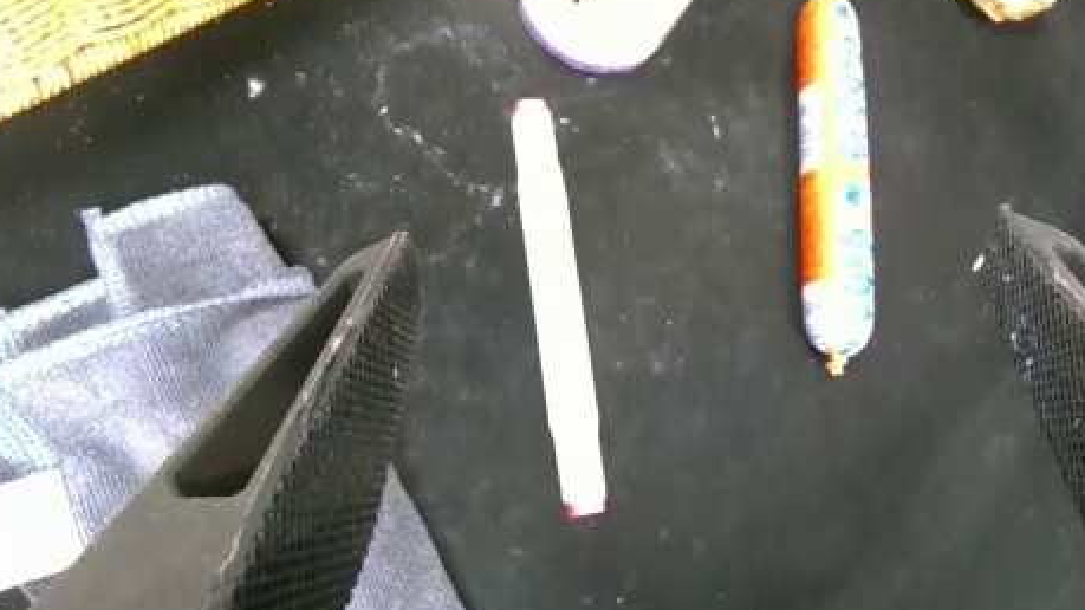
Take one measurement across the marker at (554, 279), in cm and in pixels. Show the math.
Actual size: about 15.5 cm
Edge pixels: (530, 101), (586, 516)
Apparent size = sqrt((586 - 530)^2 + (516 - 101)^2) = 419 px
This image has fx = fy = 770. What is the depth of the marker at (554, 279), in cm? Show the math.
Distance from the camera = focal length * actual size / apparent size = 770 * 15.5 / 419 = 28.5 cm
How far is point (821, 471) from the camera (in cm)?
29.9
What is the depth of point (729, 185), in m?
0.32
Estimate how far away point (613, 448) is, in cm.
27.3
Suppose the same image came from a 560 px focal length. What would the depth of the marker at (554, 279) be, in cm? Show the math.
Distance from the camera = focal length * actual size / apparent size = 560 * 15.5 / 419 = 20.7 cm
